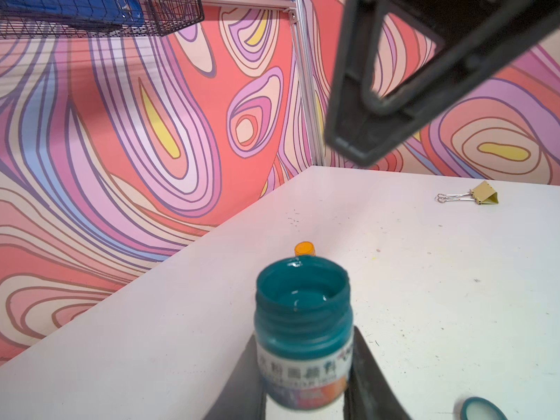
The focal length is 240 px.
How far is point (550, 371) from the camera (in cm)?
21.7
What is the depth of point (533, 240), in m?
0.352
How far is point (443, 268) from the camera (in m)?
0.340
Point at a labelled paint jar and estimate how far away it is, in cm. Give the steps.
Pixel: (292, 378)
Edge pixels: (255, 332), (352, 332)
Size in the image = 352 - 255 = 97 px
Physical size: about 2.9 cm
Depth = focal length * physical size / size in the image = 240 * 2.9 / 97 = 7.2 cm
